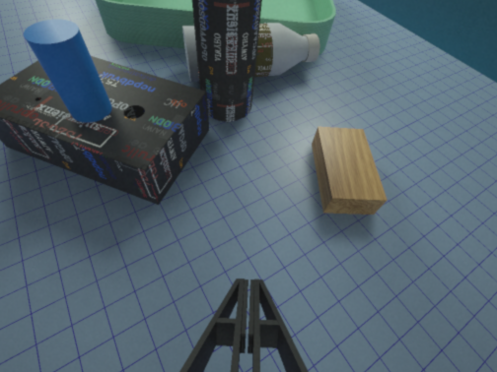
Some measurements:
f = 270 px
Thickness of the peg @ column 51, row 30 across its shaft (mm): 29
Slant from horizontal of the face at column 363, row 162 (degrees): 0
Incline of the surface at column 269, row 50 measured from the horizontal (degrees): 60
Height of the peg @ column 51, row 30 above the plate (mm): 60
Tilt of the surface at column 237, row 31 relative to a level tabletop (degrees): 90
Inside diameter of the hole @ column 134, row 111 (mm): 16
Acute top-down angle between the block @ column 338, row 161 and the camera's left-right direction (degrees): 90
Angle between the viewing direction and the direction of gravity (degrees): 34
